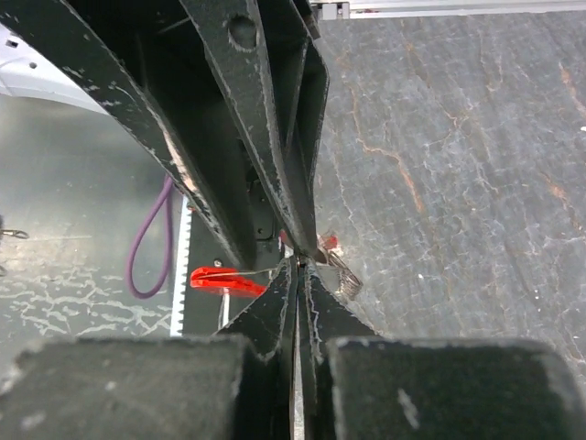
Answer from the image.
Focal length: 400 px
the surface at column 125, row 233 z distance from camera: 50 cm.
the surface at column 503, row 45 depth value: 53 cm.
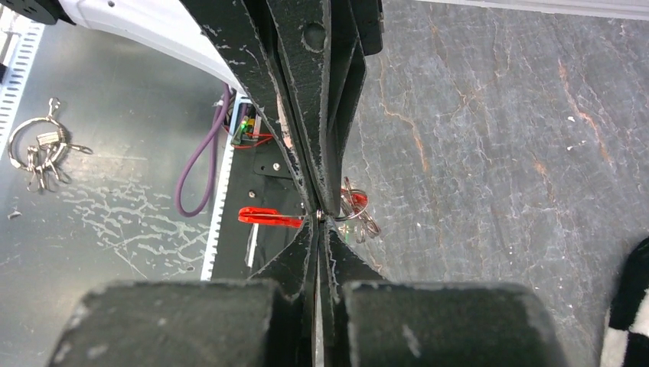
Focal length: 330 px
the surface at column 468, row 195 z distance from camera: 47 cm.
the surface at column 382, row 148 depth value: 49 cm.
